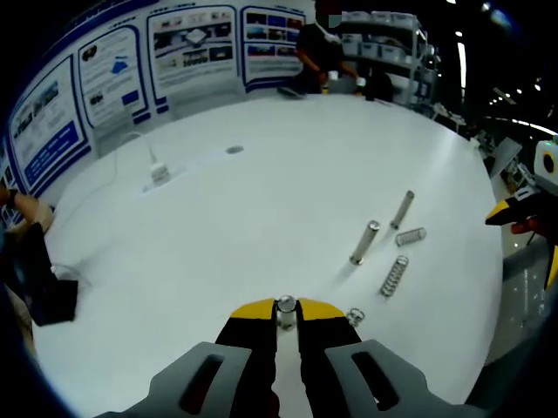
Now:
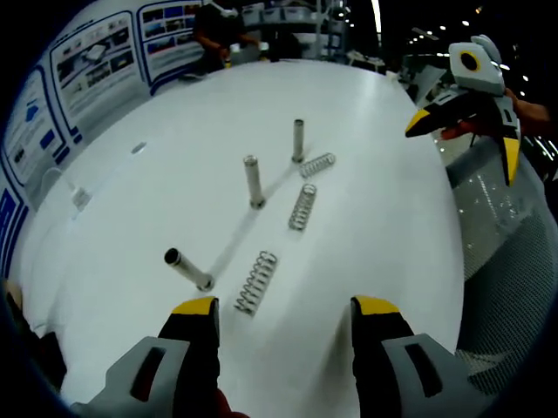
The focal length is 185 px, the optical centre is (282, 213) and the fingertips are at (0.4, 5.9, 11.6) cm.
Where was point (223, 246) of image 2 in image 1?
[315, 290]
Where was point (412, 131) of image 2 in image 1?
[491, 220]
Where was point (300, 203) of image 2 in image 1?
[393, 272]
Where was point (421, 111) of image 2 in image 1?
[502, 203]
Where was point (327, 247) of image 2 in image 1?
[402, 318]
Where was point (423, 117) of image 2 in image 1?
[503, 209]
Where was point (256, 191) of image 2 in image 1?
[363, 250]
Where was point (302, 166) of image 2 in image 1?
[399, 235]
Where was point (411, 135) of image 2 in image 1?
[488, 223]
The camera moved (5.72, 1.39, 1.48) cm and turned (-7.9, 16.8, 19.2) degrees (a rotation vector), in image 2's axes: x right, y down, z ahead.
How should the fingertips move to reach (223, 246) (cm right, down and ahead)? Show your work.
Same point in image 1: (315, 290)
Lens distortion: too large to triangulate
Depth by eye: about 16.3 cm
Right of the camera: about -5.4 cm
Down from the camera: about 3.0 cm
Offset = (right, down, depth) - fingertips = (-5.4, 3.0, 16.3) - (0.4, 5.9, 11.6) = (-5.8, -2.9, 4.7) cm
Between the fingers? no
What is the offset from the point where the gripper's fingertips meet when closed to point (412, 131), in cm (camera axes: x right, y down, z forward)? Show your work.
Same point in image 1: (491, 220)
Lens distortion: too large to triangulate
Depth by eye: about 16.5 cm
Right of the camera: about 15.6 cm
Down from the camera: about -9.8 cm
Offset = (right, down, depth) - fingertips = (15.6, -9.8, 16.5) - (0.4, 5.9, 11.6) = (15.2, -15.7, 4.9) cm
Between the fingers? no
